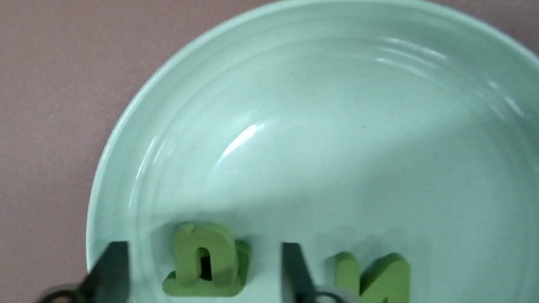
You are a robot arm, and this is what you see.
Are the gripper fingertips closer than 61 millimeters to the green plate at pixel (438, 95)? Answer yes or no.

No.

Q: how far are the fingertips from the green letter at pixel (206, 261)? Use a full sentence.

The green letter at pixel (206, 261) lies roughly 0.8 centimeters from the fingertips.

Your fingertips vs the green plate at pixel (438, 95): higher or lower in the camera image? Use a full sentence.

The fingertips are lower in the camera image.

